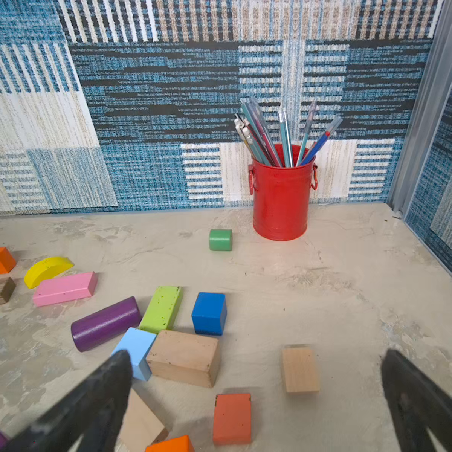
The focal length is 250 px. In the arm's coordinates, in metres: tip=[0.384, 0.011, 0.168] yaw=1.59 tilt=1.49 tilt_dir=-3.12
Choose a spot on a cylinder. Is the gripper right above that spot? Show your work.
Cylinder: pixel (105, 322)
Going straight down, the gripper lands: below the image
Error right in the image ≈ -0.159 m
Error up in the image ≈ 0.117 m
Image right, in the arm's axes = (cos(yaw), sin(yaw)) = (cos(1.59), sin(1.59)) = (-0.019, 1.000)
Image up, in the arm's axes = (-sin(yaw), cos(yaw)) = (-1.000, -0.019)
Move = error right × image right + error up × image up = -0.159 × (-0.019, 1.000) + 0.117 × (-1.000, -0.019) = (-0.114, -0.161) m
Target = tip + move = (0.384, 0.011) + (-0.114, -0.161) = (0.270, -0.150) m
Distance to move = √((-0.114)² + (-0.161)²) = 0.197 m
Lined up (within 0.02 m)? 0.197 ≥ 0.02, so no
